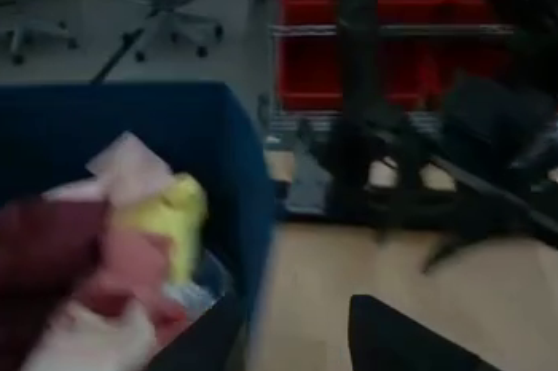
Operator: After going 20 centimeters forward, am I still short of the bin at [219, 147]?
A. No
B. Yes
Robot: B.
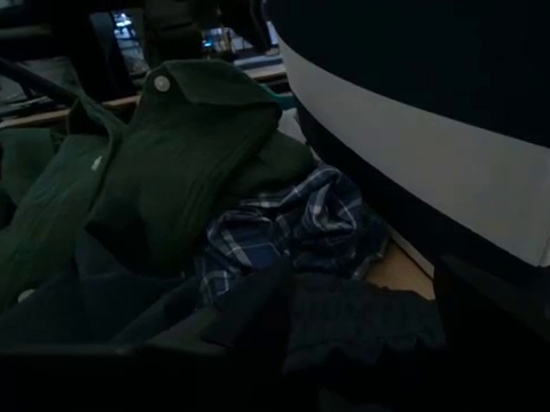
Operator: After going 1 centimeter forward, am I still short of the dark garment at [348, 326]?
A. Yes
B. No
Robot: A.
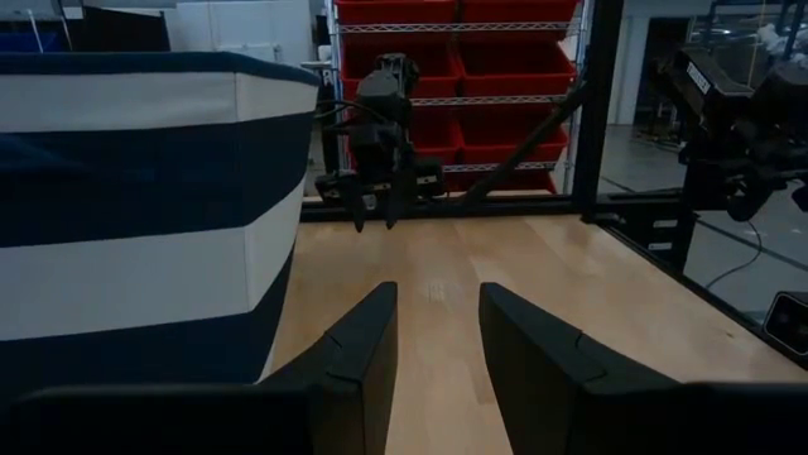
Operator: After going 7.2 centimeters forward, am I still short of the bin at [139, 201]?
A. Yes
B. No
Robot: A.
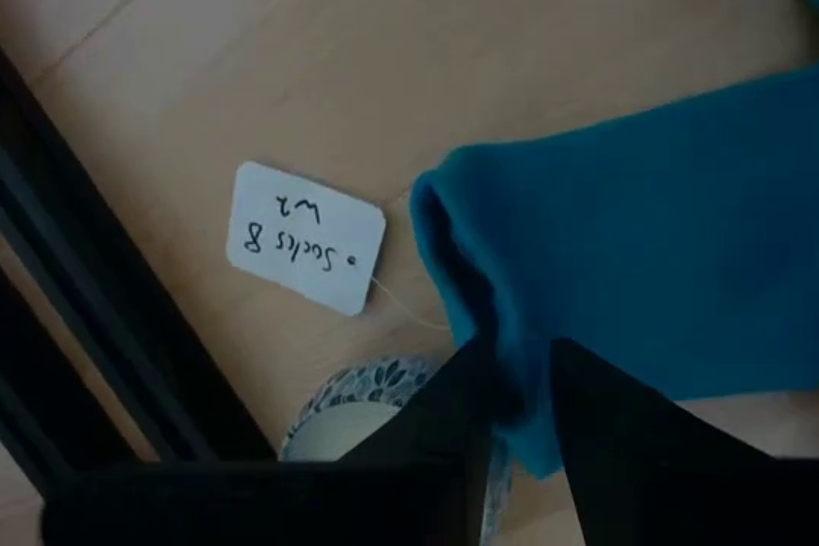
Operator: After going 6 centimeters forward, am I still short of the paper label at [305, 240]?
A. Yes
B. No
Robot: B.
